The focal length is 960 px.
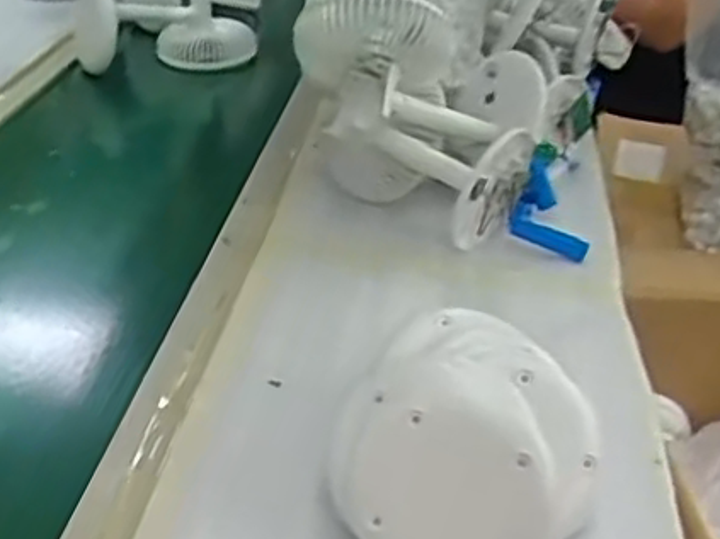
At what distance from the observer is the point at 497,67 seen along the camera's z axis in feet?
2.800

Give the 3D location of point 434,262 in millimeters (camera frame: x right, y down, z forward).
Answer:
(61, -5, 812)

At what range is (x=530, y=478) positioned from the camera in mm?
503

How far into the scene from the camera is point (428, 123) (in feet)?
2.677

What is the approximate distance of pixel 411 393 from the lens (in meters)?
0.522

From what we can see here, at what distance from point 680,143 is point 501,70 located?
0.314 m

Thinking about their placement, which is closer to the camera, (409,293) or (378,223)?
(409,293)

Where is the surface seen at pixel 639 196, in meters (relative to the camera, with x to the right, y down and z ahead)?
(0.296, -0.078, 1.077)

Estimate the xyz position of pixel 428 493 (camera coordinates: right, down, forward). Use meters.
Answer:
(0.035, 0.117, 0.507)

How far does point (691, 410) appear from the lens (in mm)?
908

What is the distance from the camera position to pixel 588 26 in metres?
0.874

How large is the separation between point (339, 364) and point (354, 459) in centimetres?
14.9

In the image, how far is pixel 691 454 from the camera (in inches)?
32.80

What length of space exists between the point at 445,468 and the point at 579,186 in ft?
1.697

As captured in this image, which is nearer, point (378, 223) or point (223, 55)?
point (378, 223)

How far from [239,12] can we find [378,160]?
22.31 inches

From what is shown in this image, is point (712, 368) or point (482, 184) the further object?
point (712, 368)

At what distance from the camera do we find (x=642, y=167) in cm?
125.3

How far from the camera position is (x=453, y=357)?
21.65 inches

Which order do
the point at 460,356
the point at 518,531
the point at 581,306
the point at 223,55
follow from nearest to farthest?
the point at 518,531, the point at 460,356, the point at 581,306, the point at 223,55

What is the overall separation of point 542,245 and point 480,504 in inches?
14.42

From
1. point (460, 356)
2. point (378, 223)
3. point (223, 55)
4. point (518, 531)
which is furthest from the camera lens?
point (223, 55)

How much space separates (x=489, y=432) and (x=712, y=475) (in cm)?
38.9
